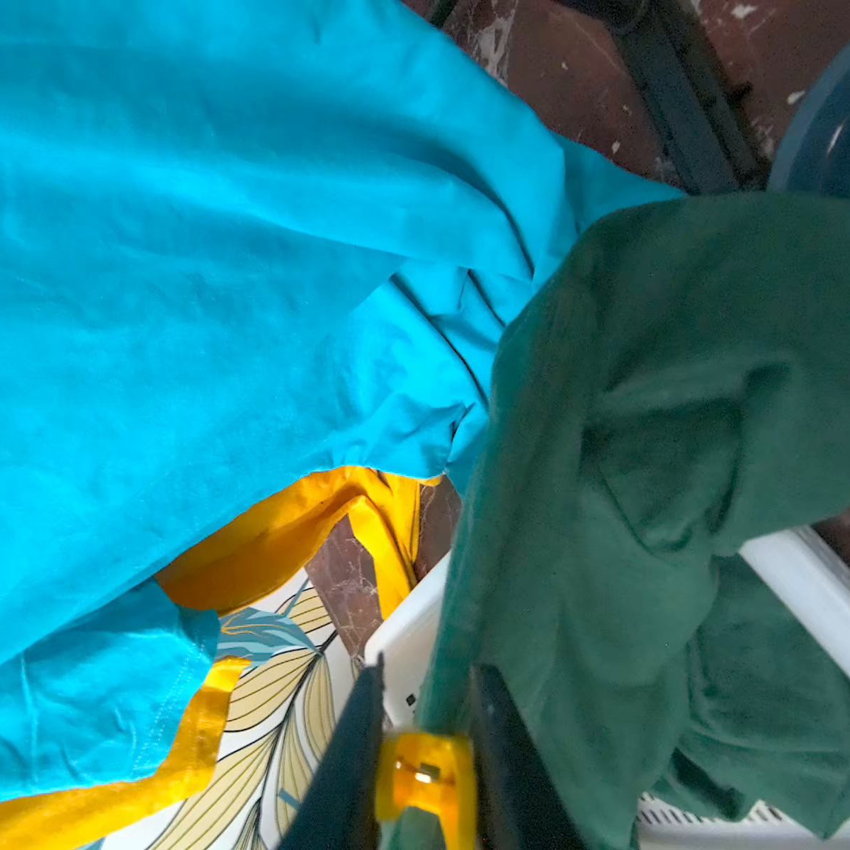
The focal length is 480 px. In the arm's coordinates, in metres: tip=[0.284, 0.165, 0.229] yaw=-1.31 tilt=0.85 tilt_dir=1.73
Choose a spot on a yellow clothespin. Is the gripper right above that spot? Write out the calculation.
Yellow clothespin: at (425, 780)
Spot straight below the gripper: (642, 516)
Gap right in the picture ≈ 0.013 m (as if seen from straight overhead; perspective puts the point's pixel left of the landing spot)
Gap up in the picture ≈ 0.002 m
Picture right, in the arm's axes = (cos(yaw), sin(yaw)) = (cos(-1.31), sin(-1.31)) = (0.258, -0.966)
Picture up, in the arm's axes = (-sin(yaw), cos(yaw)) = (0.966, 0.258)
Move = gap right × picture right + gap up × picture up = 0.013 × (0.258, -0.966) + 0.002 × (0.966, 0.258) = (0.005, -0.012) m
Target = tip + move = (0.284, 0.165) + (0.005, -0.012) = (0.289, 0.153) m
Distance to move = √(0.005² + (-0.012)²) = 0.013 m
Lined up (within 0.02 m)? 0.013 < 0.02, so yes
